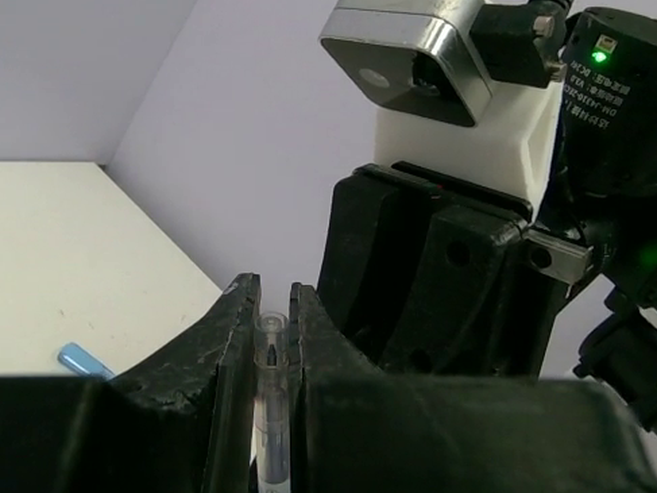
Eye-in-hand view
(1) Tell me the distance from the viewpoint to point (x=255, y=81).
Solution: About 847 millimetres.
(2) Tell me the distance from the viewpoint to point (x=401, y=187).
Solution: About 159 millimetres.
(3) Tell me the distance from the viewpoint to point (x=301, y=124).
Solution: About 828 millimetres.
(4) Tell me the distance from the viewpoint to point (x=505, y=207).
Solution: About 153 millimetres.
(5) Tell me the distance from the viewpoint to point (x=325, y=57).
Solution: About 797 millimetres.
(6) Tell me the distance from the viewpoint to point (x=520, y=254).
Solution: About 145 millimetres.
